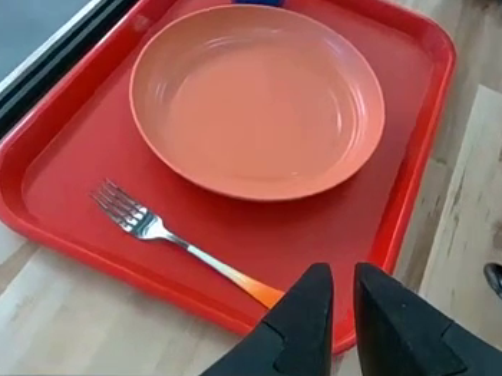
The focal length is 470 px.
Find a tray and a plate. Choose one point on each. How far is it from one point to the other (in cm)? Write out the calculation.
Tray: at (73, 145), depth ≈ 43.2 cm
Plate: at (258, 99), depth ≈ 49.1 cm
Difference in the image plane ≈ 17.6 cm
Depth difference = 49.1 - 43.2 = 5.9 cm
Total distance = √(difference in the image plane² + depth difference²) = √(17.6² + 5.9²) = 18.6 cm
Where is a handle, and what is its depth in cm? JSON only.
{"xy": [251, 286], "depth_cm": 39.4}
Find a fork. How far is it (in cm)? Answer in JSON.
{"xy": [126, 213], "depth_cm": 40.7}
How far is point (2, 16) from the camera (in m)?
1.64
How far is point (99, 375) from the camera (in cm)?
34.3
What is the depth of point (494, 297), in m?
0.43
